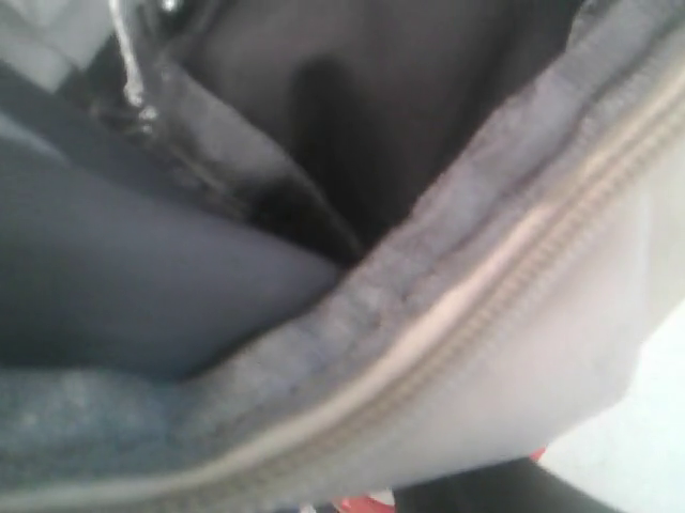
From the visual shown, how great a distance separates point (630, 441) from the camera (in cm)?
21.3

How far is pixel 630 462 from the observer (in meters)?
0.215

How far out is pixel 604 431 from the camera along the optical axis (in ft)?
0.682

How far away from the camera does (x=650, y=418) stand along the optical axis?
0.213 metres

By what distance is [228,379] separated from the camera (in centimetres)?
7.8

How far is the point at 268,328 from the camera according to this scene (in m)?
0.082

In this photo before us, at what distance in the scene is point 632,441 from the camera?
21.3cm

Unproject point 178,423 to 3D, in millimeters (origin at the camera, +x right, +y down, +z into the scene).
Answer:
(-22, 26, 72)

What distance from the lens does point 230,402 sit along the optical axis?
0.074 meters

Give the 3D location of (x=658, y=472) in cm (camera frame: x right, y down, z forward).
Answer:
(13.1, 9.9, 22.0)

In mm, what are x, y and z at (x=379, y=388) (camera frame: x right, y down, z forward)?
(5, 22, 74)

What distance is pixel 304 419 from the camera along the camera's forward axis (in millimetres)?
71
